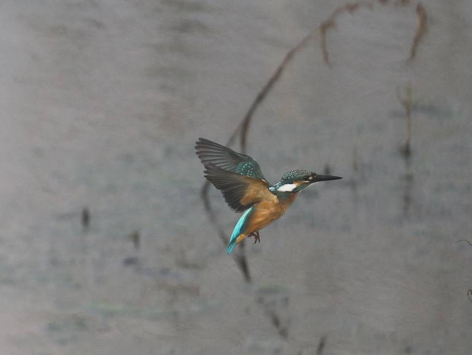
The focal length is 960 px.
Operator: distance point (254, 195) and the kingfisher at (251, 188)
(in centimeters) Tell me briefly.
Robot: Estimated: 1.0cm.
Operator: How far away from the viewer does the kingfisher sit? (in centimeters) Tell me briefly.
Robot: Roughly 112.1cm.
Operator: Along the viewing direction, how far away is point (254, 195)? (in centimeters) Answer in a sentence.
Robot: It's roughly 112.6cm from the lens.
